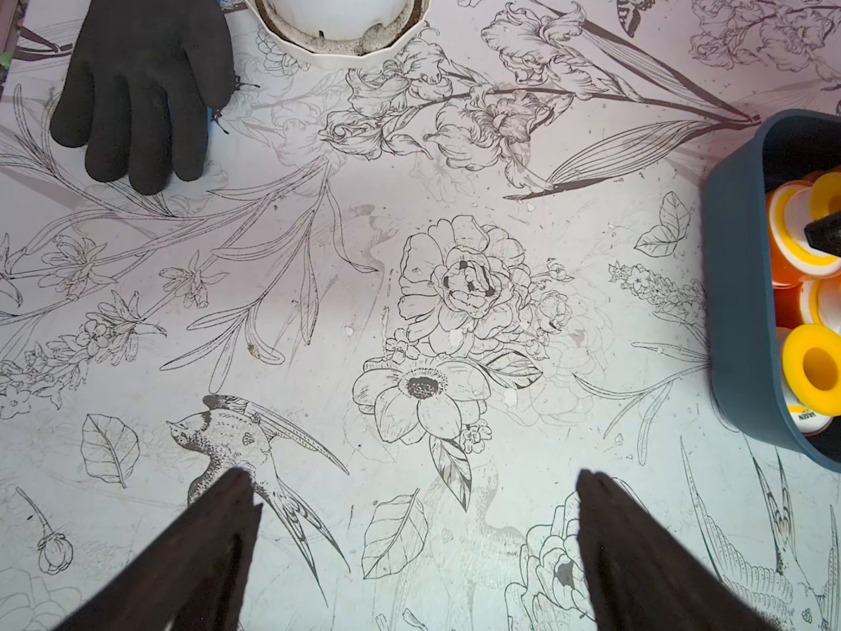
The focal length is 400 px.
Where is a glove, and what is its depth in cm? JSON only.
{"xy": [149, 67], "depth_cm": 29.6}
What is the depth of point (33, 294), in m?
0.280
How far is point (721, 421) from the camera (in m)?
0.317
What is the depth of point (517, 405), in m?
0.300
